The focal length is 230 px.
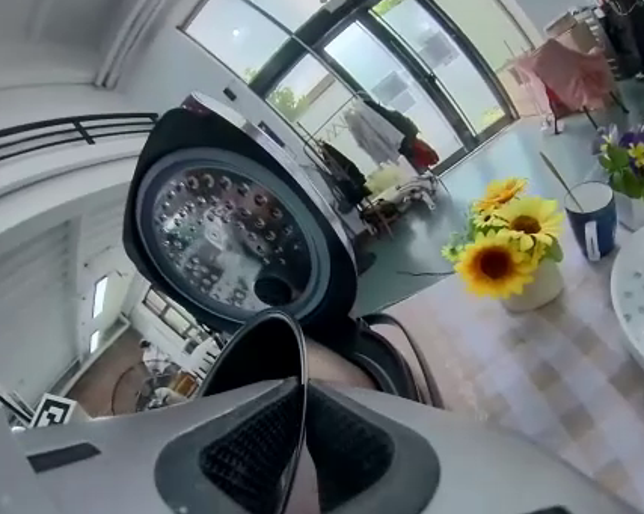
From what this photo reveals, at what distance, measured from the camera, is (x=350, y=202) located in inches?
112.44

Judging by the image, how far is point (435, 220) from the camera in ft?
7.27

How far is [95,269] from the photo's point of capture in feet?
8.00

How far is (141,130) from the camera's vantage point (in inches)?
94.50

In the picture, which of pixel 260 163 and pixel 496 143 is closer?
pixel 260 163

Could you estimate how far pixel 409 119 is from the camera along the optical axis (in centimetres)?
236.4

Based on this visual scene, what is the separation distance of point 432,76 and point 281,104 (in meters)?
2.02

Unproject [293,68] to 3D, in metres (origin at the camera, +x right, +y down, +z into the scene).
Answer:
(-0.341, -2.519, 2.557)

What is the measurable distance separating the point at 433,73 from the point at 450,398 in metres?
3.57

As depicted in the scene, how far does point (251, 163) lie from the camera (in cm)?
16.6

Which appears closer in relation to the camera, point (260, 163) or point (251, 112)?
point (260, 163)

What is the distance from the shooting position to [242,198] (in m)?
0.20

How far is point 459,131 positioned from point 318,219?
3.49m

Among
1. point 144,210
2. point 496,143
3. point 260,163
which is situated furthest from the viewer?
point 496,143

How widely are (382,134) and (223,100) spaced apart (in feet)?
7.01

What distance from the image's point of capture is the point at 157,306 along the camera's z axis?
5.03 metres

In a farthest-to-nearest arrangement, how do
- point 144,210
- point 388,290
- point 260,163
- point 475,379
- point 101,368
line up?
point 101,368 → point 388,290 → point 475,379 → point 144,210 → point 260,163

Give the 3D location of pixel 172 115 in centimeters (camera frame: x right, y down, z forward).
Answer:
(-11.1, -11.0, 13.9)

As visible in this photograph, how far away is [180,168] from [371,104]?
9.010 feet

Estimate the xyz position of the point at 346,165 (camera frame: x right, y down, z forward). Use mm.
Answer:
(282, -1055, 2531)

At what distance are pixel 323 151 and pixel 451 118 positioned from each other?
5.954ft

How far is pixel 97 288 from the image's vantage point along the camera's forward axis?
2.23 m

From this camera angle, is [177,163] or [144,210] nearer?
[177,163]
